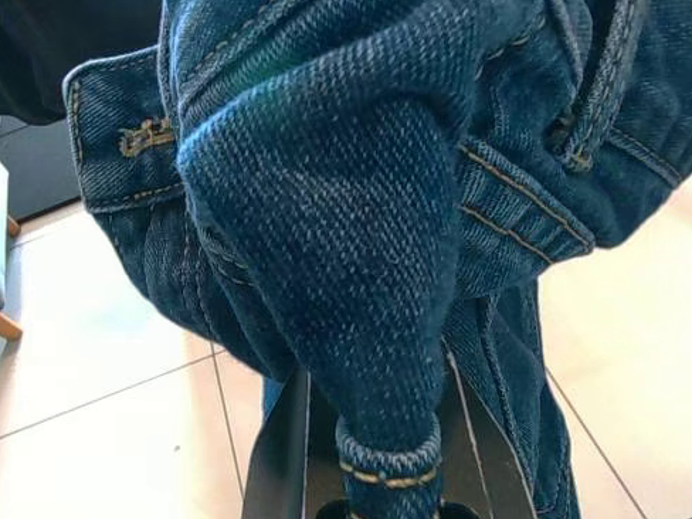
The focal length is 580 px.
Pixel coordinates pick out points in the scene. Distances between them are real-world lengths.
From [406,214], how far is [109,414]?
1.14m

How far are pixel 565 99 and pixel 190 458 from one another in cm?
102.6

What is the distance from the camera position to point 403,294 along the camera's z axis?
61 mm

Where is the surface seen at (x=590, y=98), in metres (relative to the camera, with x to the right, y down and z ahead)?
(0.040, -0.027, 0.096)

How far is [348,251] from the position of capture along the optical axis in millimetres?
60

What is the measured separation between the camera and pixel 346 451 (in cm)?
6.4

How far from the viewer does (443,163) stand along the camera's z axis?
0.207 ft

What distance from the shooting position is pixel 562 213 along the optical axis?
101mm

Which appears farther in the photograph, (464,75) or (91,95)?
(91,95)

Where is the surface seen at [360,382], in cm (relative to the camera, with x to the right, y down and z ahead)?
(0.2, 1.3, 6.1)

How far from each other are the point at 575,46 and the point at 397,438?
0.202 ft

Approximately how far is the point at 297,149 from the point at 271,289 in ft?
0.05

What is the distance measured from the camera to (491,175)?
3.57 inches

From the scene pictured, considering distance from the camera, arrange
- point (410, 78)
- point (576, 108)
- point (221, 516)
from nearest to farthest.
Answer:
1. point (410, 78)
2. point (576, 108)
3. point (221, 516)

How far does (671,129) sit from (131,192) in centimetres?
10.8

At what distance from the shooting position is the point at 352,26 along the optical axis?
0.06m

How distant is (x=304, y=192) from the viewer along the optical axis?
0.201 ft

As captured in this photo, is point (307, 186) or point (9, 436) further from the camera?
point (9, 436)

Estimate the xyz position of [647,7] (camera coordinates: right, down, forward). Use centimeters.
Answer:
(5.1, -4.3, 9.8)

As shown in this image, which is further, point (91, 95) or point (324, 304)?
point (91, 95)

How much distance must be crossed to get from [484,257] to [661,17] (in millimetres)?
58

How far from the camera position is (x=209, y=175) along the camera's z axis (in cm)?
6.2

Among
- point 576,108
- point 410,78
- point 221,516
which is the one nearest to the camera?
point 410,78
